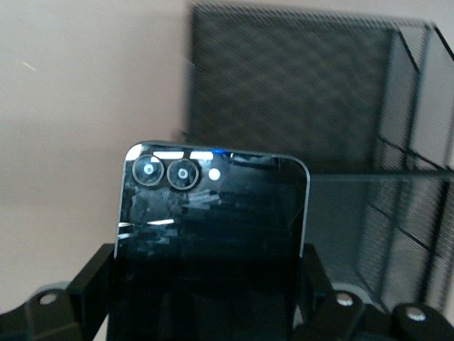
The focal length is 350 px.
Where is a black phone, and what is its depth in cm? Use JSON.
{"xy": [208, 253], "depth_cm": 13.7}
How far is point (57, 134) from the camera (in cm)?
38.5
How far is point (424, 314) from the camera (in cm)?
9.9
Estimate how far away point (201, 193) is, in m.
0.14
